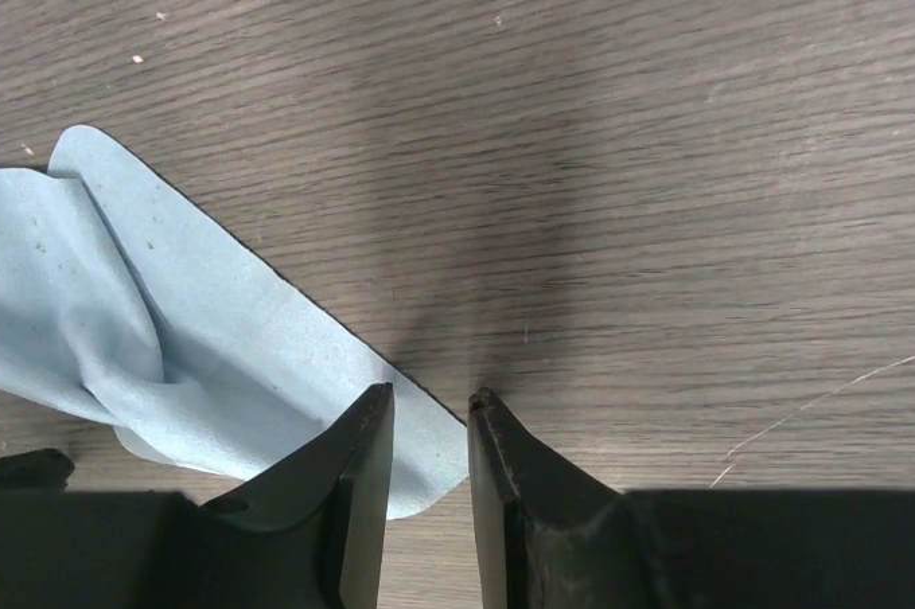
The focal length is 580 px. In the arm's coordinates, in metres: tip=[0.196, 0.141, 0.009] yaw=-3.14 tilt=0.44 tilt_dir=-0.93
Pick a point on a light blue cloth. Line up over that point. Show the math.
Light blue cloth: pixel (98, 303)
Going straight down, the gripper lands at: (430, 393)
Offset right in the image ≈ -0.092 m
Offset up in the image ≈ 0.018 m
Image right, in the arm's axes = (cos(yaw), sin(yaw)) = (cos(-3.14), sin(-3.14)) = (-1.000, -0.002)
Image up, in the arm's axes = (-sin(yaw), cos(yaw)) = (0.002, -1.000)
Move = offset right × image right + offset up × image up = -0.092 × (-1.000, -0.002) + 0.018 × (0.002, -1.000) = (0.092, -0.018) m
New position = tip + move = (0.196, 0.141) + (0.092, -0.018) = (0.288, 0.123) m
Length of the move = √(0.092² + (-0.018)²) = 0.094 m
Lined up before the move (within 0.02 m)? 0.094 ≥ 0.02, so no
